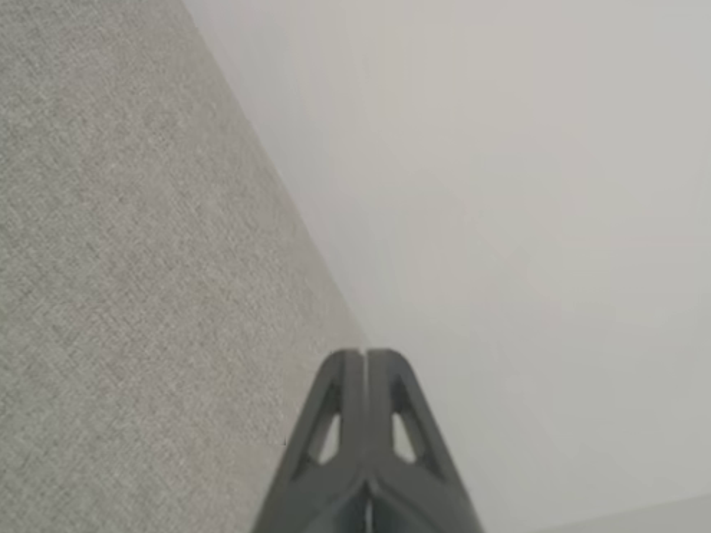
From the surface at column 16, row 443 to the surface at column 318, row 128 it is four hundred fifty-two millimetres.
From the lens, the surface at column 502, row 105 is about five hundred sixty-five millimetres away.
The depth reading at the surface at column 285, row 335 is three hundred forty-five millimetres.
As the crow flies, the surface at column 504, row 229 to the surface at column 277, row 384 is three hundred sixty-seven millimetres.
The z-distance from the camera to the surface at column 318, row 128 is six hundred four millimetres.
